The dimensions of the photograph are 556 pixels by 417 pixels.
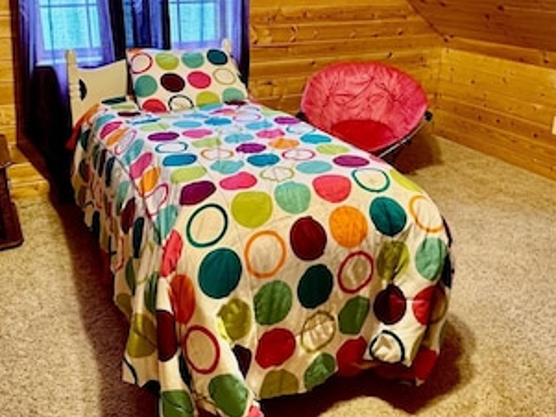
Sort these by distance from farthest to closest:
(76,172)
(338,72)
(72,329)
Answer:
(338,72) → (76,172) → (72,329)

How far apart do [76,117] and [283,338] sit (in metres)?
1.80

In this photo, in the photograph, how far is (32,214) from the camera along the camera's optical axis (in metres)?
3.09

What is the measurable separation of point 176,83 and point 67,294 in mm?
1145

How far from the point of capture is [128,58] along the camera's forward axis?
2985 mm

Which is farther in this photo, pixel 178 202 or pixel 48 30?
pixel 48 30

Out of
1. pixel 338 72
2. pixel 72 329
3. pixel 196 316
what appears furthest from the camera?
pixel 338 72

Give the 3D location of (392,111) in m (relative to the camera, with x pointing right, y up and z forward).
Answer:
(0.69, 0.60, 3.61)

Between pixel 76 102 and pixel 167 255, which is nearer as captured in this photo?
pixel 167 255

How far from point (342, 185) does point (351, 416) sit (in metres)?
0.70

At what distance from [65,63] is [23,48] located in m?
0.21

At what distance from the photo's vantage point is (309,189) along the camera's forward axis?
1.85m

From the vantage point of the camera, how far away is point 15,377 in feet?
6.45

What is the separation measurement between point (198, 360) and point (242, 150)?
32.9 inches

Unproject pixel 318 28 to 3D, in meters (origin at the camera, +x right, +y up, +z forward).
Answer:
(0.26, 1.17, 3.79)

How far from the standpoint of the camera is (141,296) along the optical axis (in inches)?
66.7

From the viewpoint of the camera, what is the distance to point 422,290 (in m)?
1.89

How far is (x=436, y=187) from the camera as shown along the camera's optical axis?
11.7 feet

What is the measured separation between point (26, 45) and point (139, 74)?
1.90ft

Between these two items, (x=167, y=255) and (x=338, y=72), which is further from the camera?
(x=338, y=72)

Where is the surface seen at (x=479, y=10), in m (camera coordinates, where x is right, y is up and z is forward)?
(1.21, 1.21, 3.58)

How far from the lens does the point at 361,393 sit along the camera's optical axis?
1965 millimetres

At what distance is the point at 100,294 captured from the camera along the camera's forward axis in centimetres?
244
